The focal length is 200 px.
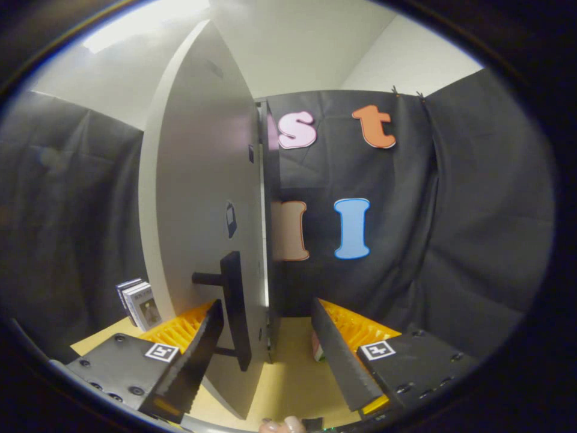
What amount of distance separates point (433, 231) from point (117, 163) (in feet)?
5.752

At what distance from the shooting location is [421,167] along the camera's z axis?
0.727m

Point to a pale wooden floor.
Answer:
(291, 385)

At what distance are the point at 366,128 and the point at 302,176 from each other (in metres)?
0.412

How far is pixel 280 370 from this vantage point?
0.477 m

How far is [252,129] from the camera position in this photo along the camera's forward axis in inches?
15.22

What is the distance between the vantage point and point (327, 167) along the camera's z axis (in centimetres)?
84.8

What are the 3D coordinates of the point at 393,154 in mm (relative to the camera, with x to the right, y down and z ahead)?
(489, -327, 775)

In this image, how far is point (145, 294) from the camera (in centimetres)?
63.8

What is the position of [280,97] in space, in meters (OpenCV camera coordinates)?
(-0.024, -0.725, 0.868)

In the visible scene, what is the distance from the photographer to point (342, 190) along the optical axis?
2.774 feet

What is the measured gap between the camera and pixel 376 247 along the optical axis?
33.07 inches

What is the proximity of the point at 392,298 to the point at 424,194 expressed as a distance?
62.0cm

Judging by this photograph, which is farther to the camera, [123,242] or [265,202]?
[123,242]

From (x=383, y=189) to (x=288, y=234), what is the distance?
494 mm

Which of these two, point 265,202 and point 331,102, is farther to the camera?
point 331,102

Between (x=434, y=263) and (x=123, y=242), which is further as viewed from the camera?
(x=123, y=242)

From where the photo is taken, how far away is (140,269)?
916 mm
